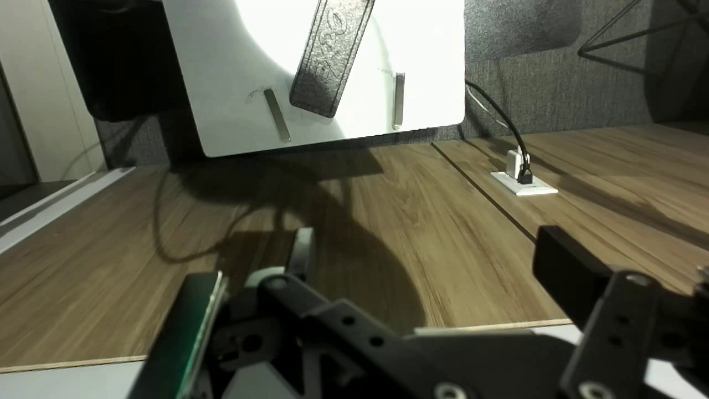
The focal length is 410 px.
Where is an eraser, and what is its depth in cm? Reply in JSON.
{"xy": [332, 57], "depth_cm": 40.7}
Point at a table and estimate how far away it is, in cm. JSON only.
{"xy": [221, 100], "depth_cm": 44.8}
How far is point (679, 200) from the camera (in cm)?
72.8
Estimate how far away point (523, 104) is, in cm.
124.7
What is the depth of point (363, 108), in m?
0.444
